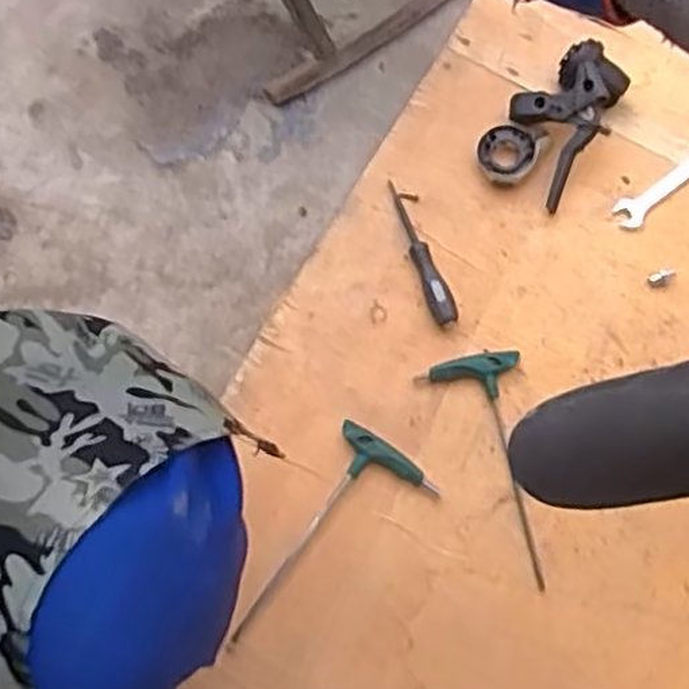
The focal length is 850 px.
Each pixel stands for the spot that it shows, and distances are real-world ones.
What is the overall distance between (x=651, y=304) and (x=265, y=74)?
1.408ft

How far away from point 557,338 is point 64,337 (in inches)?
16.57

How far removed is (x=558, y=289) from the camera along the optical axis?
742 mm

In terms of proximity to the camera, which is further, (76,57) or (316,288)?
(76,57)

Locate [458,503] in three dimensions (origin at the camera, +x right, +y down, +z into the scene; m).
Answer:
(0.094, 0.125, 0.695)

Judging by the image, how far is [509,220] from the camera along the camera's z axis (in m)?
0.761

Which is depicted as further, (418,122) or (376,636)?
(418,122)

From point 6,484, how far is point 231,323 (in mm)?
400

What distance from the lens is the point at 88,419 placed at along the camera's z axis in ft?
1.302

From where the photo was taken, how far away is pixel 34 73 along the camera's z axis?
84.1 centimetres

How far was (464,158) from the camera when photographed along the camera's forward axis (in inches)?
30.52

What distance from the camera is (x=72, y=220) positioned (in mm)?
798

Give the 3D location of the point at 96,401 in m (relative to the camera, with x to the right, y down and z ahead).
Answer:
(-0.112, 0.025, 0.409)

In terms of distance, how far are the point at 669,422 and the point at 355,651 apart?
34.4cm

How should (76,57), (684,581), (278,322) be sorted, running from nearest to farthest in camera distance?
(684,581)
(278,322)
(76,57)

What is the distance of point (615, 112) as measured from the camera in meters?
0.784

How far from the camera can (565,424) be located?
18.56 inches

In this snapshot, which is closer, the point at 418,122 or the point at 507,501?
the point at 507,501

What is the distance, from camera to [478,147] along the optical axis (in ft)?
2.532

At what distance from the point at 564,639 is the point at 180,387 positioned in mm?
389

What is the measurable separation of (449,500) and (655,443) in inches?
11.27

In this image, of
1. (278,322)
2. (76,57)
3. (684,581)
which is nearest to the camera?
(684,581)

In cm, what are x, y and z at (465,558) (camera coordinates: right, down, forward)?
(9.7, 16.5, 68.4)
